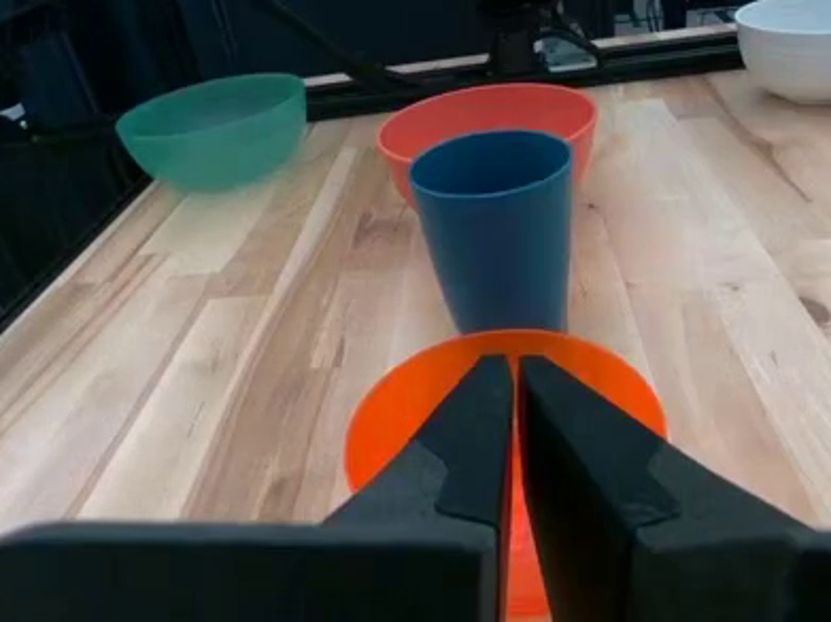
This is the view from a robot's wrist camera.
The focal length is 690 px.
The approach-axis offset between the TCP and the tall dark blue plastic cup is 0.20 m.
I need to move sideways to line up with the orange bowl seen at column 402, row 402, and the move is 0.03 m to the left.
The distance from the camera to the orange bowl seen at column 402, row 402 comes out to 0.29 m.
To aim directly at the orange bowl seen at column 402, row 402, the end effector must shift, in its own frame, down.
